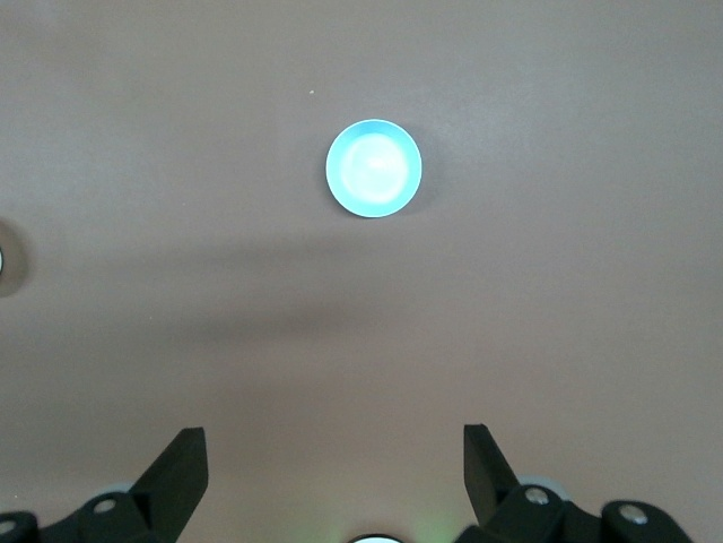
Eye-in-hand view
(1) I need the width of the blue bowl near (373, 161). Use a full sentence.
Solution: The true width of the blue bowl near (373, 161) is 4.8 inches.
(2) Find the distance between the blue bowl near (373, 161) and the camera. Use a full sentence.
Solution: In this image, the depth of the blue bowl near (373, 161) is roughly 22.7 inches.
